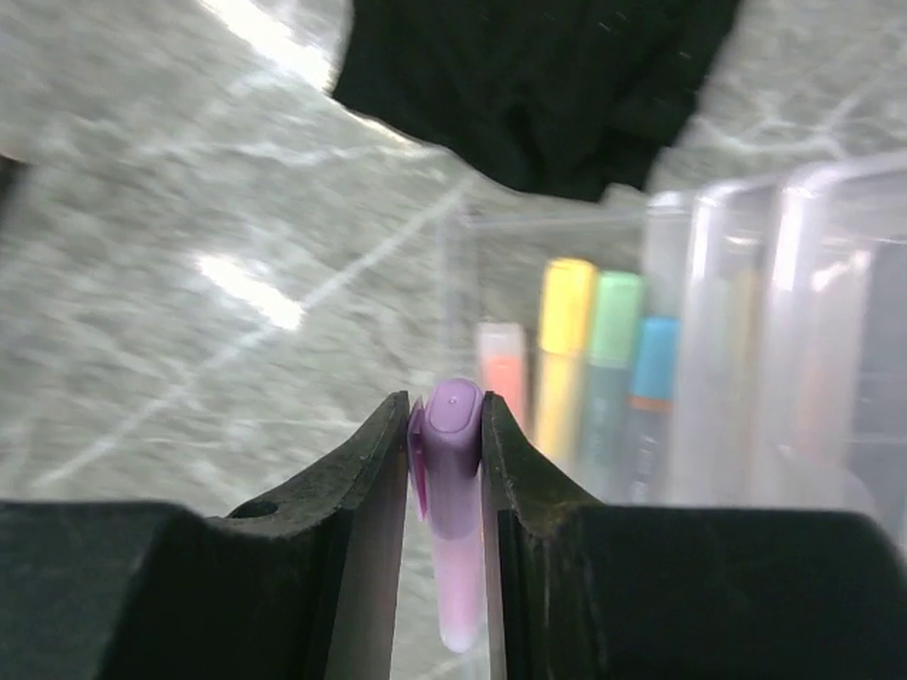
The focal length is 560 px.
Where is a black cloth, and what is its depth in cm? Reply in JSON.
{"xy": [559, 98], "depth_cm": 23.5}
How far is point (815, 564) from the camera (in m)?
0.032
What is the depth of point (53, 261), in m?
0.302
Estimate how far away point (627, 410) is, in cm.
27.6
